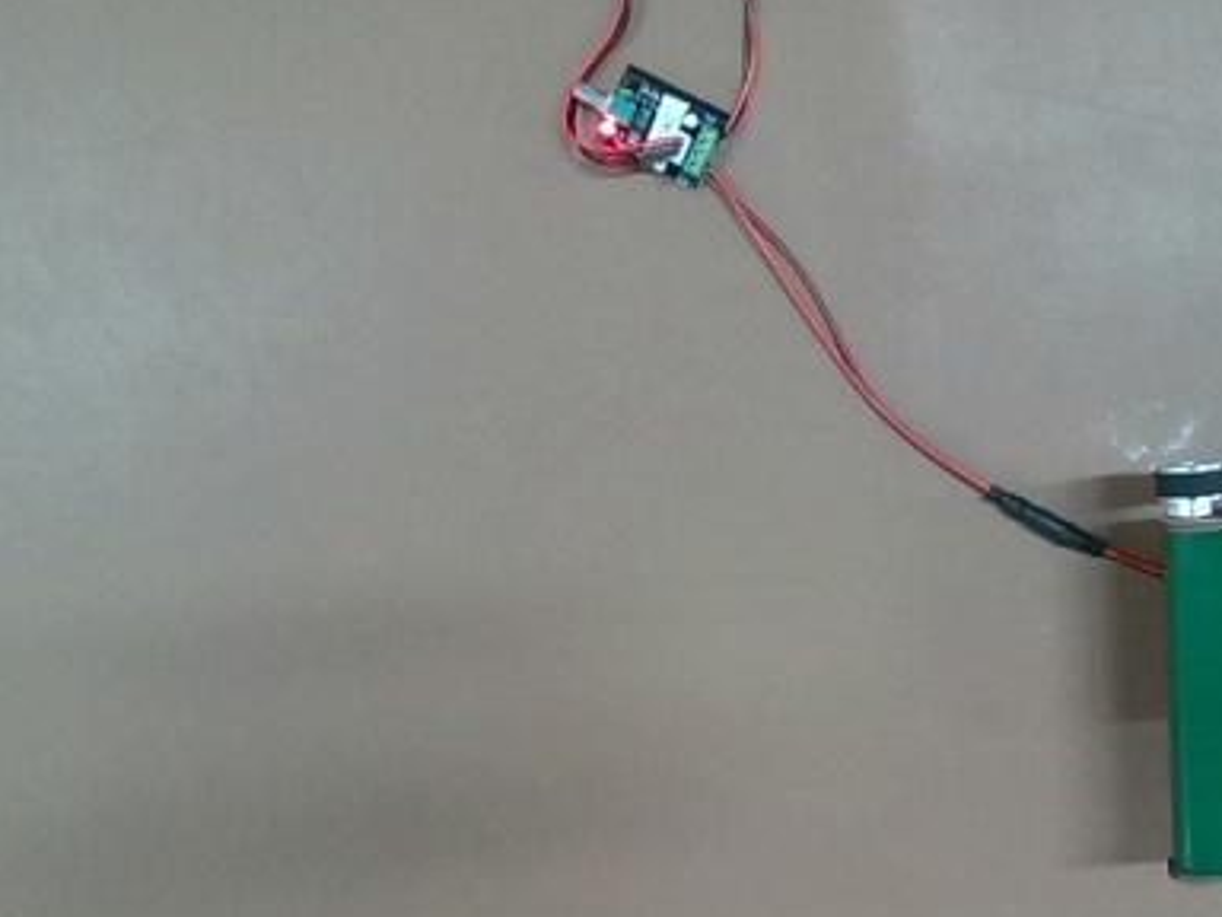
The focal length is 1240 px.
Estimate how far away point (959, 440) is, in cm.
56.2
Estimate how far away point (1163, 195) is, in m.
0.539
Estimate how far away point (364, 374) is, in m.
0.562
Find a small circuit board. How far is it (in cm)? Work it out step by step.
Position in the image: (653, 113)
Edges: (604, 99), (715, 155)
Size in pixels = sqrt((715 - 604)^2 + (155 - 99)^2) = 124 px
True size: about 5.3 cm
Depth = focal length * true size / size in pixels = 1240 * 5.3 / 124 = 53.0 cm
